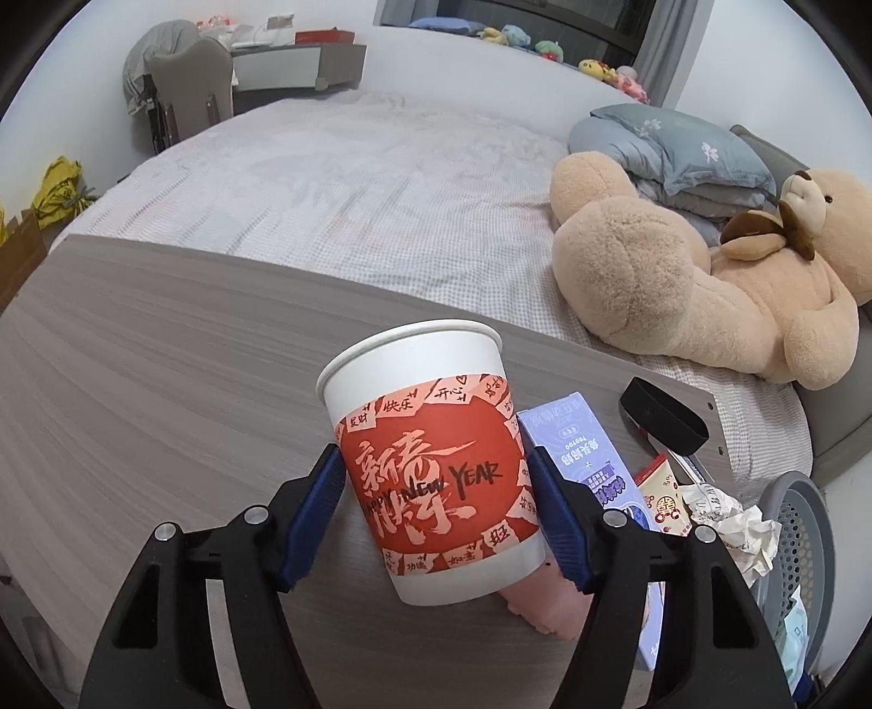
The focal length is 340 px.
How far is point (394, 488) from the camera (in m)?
0.090
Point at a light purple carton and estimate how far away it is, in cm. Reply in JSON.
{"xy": [564, 424], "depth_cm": 15.1}
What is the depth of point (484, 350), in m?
0.105
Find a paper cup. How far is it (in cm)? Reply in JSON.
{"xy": [419, 404], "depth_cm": 9.3}
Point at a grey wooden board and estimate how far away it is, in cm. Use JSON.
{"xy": [158, 375], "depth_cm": 15.0}
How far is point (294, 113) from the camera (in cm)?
79.6
